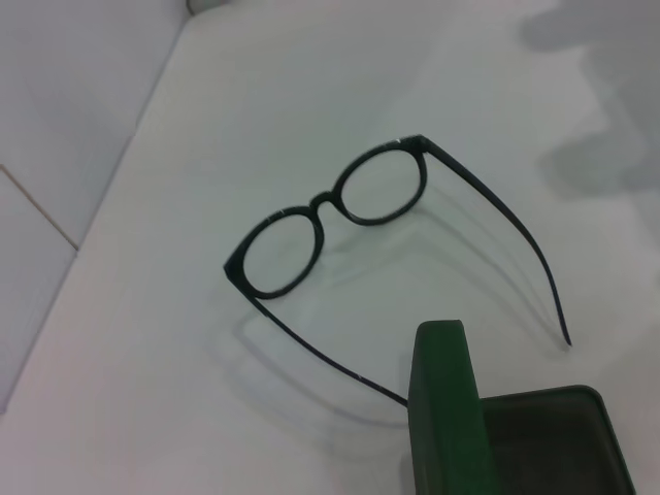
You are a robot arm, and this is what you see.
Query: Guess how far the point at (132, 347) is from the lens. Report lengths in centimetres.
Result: It's roughly 41.2 centimetres from the lens.
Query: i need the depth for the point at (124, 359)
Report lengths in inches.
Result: Approximately 16.0 inches.
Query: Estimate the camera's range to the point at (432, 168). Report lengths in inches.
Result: I'd say 16.9 inches.
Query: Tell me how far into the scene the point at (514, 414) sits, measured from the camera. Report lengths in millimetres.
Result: Depth: 278 millimetres.
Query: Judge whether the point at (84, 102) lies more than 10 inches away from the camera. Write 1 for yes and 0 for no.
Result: 1
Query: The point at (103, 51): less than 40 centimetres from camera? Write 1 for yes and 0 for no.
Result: 0
